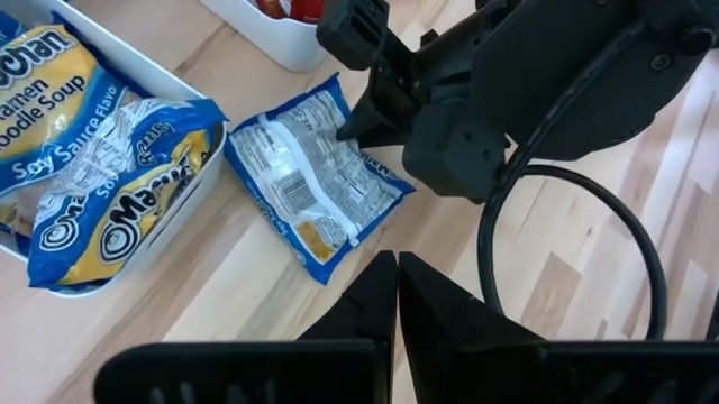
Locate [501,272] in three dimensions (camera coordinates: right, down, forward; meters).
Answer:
(0.146, 0.069, 0.381)

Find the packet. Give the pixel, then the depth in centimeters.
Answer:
(314, 184), 31.6 centimeters

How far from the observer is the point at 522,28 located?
13.8 cm

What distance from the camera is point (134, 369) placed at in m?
0.035

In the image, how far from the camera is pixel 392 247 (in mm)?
350

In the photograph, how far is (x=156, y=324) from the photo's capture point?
277mm

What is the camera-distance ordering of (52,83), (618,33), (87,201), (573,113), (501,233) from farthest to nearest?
(501,233)
(52,83)
(87,201)
(573,113)
(618,33)

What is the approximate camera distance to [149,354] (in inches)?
1.37

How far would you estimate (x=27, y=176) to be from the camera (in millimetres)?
207

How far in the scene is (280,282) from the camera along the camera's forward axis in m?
0.312

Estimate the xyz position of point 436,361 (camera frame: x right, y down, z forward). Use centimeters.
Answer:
(1.4, 3.0, 6.9)

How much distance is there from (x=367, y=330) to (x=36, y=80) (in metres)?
0.263

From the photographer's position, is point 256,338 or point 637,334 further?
point 637,334

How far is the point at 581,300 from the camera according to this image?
1.329ft

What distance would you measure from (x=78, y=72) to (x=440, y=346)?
27.2 cm

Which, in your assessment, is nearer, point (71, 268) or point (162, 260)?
point (71, 268)

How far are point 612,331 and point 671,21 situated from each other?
0.396 m

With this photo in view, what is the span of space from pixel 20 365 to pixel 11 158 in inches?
5.82
